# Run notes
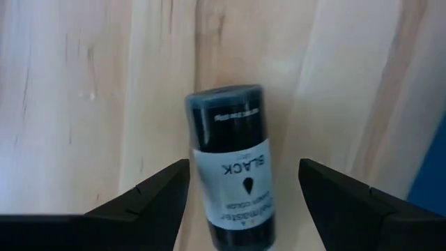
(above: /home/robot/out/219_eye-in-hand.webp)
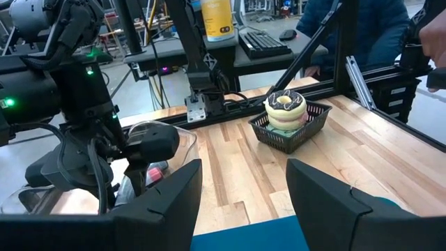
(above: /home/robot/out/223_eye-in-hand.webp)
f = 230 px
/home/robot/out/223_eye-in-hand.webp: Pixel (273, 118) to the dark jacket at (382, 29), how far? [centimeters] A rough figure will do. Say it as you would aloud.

one hundred four centimetres

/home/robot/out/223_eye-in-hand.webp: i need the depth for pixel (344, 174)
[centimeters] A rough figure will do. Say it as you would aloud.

thirty-nine centimetres

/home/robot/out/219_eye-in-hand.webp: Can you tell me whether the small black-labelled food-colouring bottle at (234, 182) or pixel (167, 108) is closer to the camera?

the small black-labelled food-colouring bottle at (234, 182)

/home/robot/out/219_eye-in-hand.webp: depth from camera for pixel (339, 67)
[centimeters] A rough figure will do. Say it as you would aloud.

twelve centimetres

